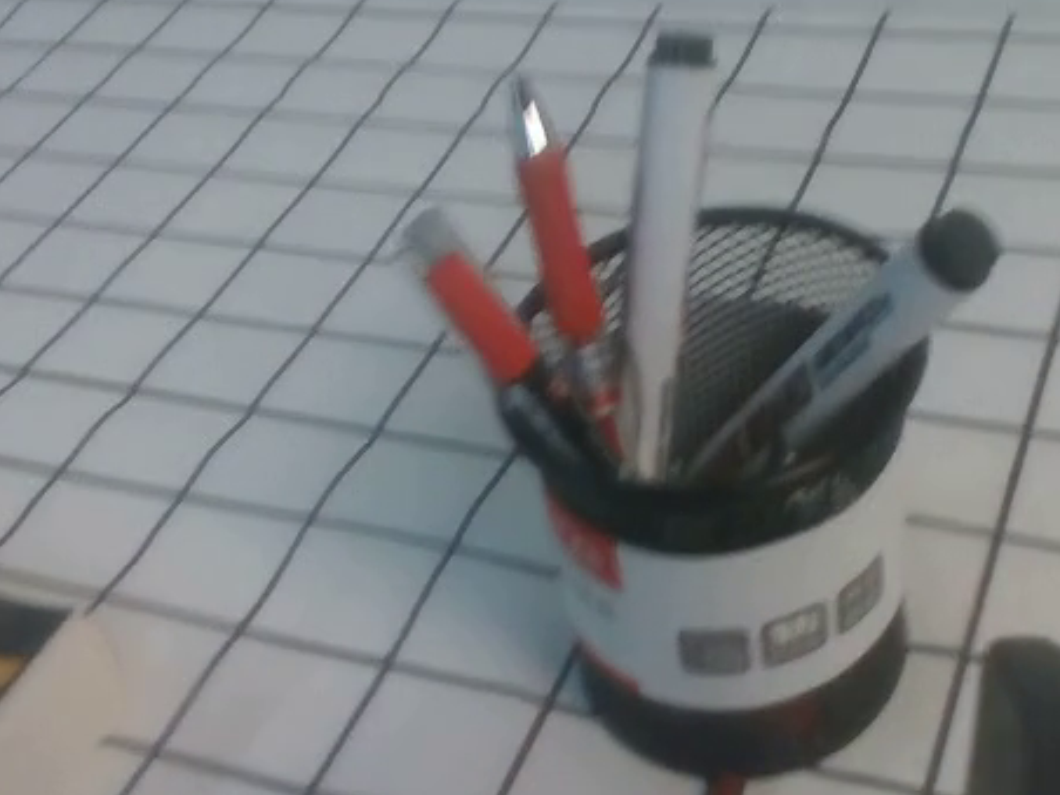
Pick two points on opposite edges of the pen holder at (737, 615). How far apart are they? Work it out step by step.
Physical size ≈ 13.4 cm
Edge pixels: (693, 771), (734, 210)
Size in the image = √((734 − 693)² + (771 − 210)²) = 562 px
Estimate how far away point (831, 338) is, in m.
0.283
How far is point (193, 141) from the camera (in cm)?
60.6
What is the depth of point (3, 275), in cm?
55.9
